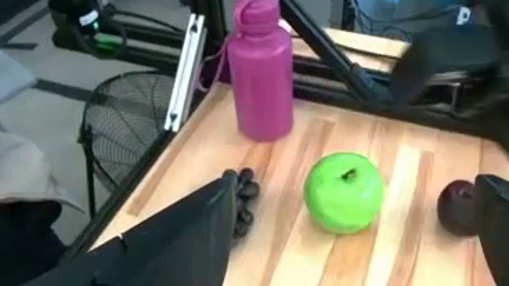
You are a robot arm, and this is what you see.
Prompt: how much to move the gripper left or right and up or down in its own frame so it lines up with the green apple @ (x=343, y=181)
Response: right 1.0 centimeters; down 14.9 centimeters

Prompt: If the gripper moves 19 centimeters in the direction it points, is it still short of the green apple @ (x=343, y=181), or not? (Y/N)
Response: Y

